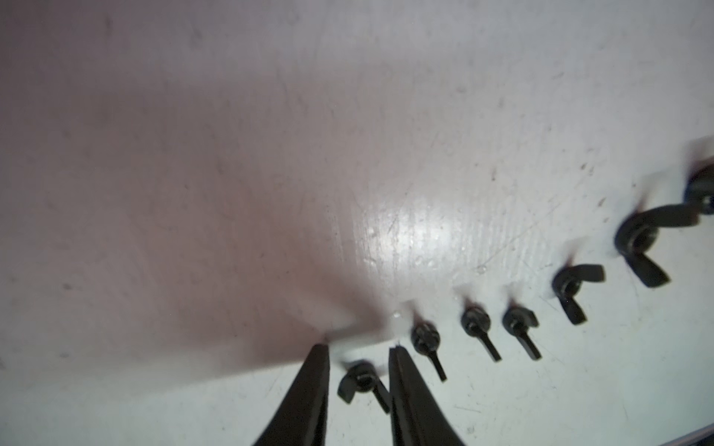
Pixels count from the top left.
**I need the actual distance from the surface at (295, 331) to the surface at (444, 390), not the on-screen one. Give it in millimetres. Answer in JSON.**
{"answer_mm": 82}

**Determine whether the surface at (560, 432) is positioned at a distance of less than 300 millimeters from the camera. Answer in JSON.**
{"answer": true}

**From where this photo was taken, how far away is the surface at (444, 390)? Give it in millimetres. Answer in JSON.**
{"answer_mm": 122}

**Report the point-to-point distance between the surface at (72, 226) and the surface at (560, 432). Give it in millimetres. Answer in JSON.**
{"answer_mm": 260}

**Report the point-to-point distance between the surface at (541, 252) and the surface at (351, 168). Give it in millimetres. Answer in JSON.**
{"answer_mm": 86}

**what depth is the surface at (475, 251) at
Give it in millimetres. Answer in JSON.**
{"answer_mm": 96}

**From where the camera stands, is the surface at (351, 168) or the surface at (541, 252) closer? Answer in JSON.**
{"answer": "surface at (351, 168)"}

